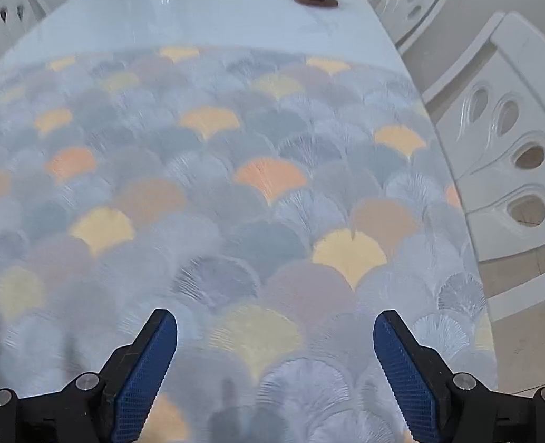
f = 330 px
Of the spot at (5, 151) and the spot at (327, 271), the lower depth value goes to the spot at (327, 271).
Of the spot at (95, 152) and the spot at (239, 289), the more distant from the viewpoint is the spot at (95, 152).
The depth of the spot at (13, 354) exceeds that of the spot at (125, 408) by one hundred three millimetres.
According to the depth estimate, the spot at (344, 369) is one hundred eighty-eight millimetres from the camera.
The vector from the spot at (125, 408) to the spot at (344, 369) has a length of one hundred fifty-six millimetres.
